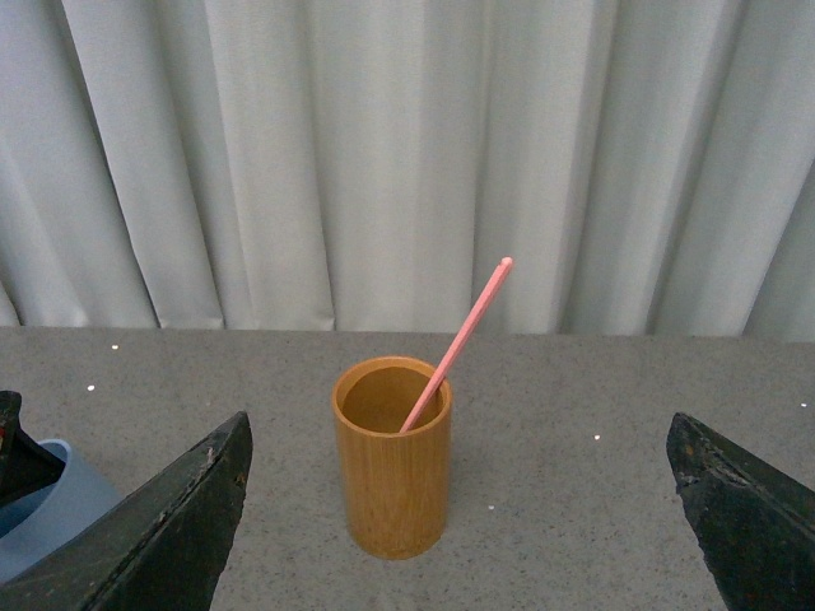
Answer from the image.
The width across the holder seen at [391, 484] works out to 7.5cm.
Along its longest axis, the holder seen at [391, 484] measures 14.9cm.
